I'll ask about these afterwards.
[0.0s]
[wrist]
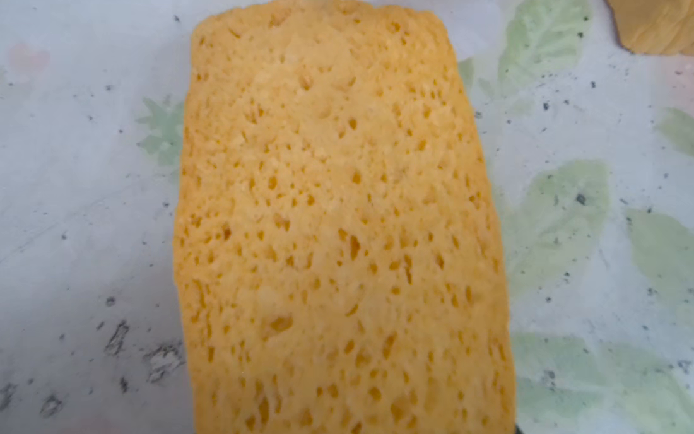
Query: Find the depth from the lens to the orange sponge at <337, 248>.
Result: 8.4 cm
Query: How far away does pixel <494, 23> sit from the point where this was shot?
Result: 15.9 cm
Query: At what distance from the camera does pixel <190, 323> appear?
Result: 8.0 cm
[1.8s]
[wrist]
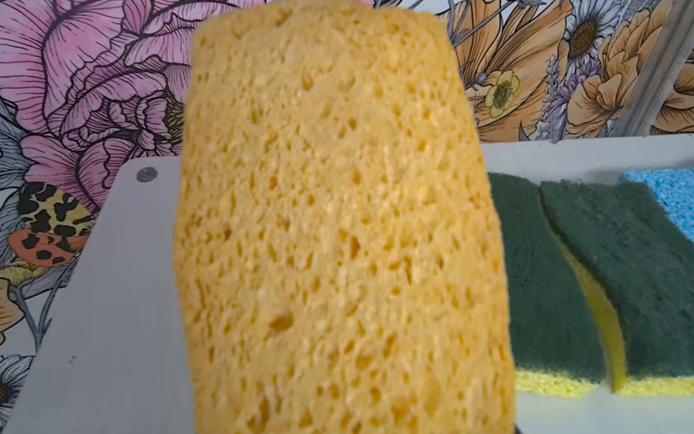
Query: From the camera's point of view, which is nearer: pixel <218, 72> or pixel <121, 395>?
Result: pixel <218, 72>
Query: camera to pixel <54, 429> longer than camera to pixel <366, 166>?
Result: yes
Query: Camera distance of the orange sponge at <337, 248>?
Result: 6.8 cm
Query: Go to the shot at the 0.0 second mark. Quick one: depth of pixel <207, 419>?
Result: 7.6 cm
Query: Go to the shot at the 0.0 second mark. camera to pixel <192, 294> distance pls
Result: 8.1 cm
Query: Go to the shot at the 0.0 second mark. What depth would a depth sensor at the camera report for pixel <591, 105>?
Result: 15.0 cm
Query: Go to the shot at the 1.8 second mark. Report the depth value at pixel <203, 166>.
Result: 7.3 cm
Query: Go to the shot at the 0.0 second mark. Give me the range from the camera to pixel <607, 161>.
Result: 14.6 cm
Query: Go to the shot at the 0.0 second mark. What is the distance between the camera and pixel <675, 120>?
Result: 14.9 cm
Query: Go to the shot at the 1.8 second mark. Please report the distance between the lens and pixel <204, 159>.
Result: 7.4 cm
